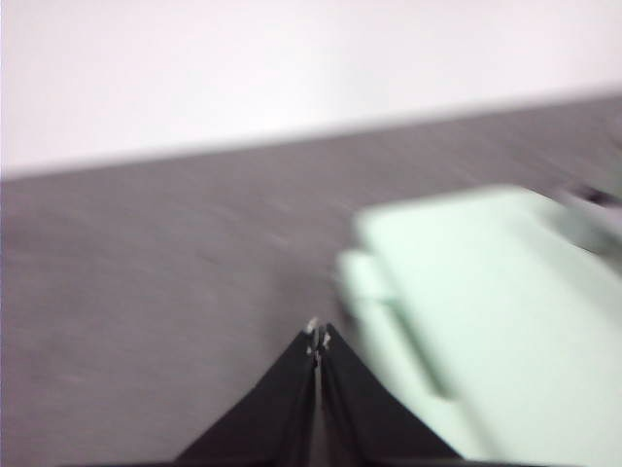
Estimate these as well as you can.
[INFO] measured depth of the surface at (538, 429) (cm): 20
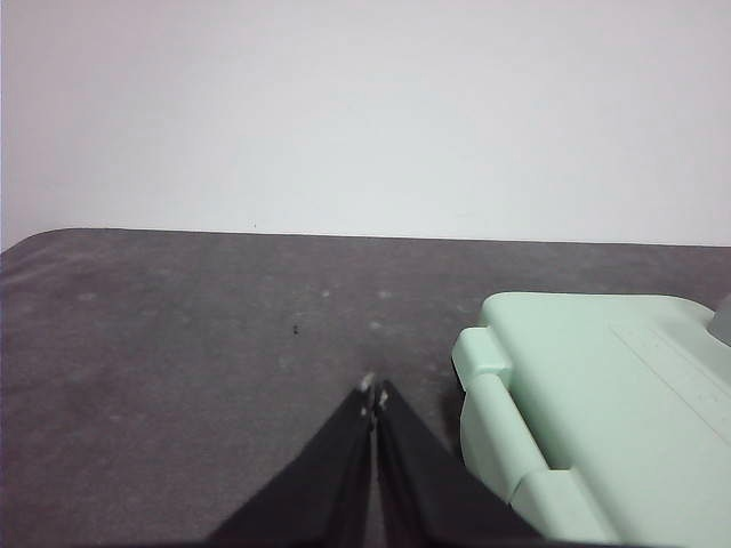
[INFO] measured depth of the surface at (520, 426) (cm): 26
